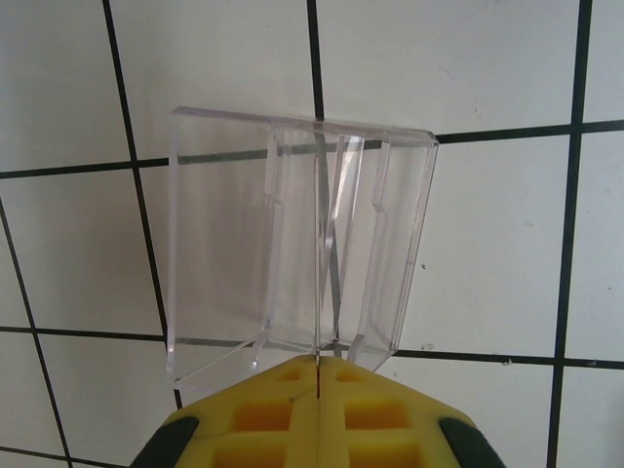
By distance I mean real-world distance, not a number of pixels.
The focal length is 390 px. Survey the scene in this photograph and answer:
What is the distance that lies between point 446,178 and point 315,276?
0.074m

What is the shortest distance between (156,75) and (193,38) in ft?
0.085

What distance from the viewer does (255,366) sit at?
20.9 cm

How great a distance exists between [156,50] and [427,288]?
0.169 meters

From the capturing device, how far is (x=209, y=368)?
0.718 ft

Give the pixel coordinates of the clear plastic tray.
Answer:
(196, 245)

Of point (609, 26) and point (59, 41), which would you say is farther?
point (59, 41)

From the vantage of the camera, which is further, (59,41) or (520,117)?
(59,41)

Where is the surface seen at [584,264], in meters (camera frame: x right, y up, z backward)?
(0.113, -0.012, -0.157)

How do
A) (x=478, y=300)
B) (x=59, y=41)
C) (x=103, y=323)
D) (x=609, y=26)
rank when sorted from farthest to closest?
(x=103, y=323)
(x=59, y=41)
(x=478, y=300)
(x=609, y=26)

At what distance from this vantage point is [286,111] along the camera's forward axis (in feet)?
0.567

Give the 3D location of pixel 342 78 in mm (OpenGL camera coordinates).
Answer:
(14, 67, -164)

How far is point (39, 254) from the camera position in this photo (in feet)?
0.760

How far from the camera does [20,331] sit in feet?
0.828

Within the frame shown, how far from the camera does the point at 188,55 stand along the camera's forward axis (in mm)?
178

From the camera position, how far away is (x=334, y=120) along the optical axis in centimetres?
16.8

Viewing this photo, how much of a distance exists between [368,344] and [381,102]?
112mm

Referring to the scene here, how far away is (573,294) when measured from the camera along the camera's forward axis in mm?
161
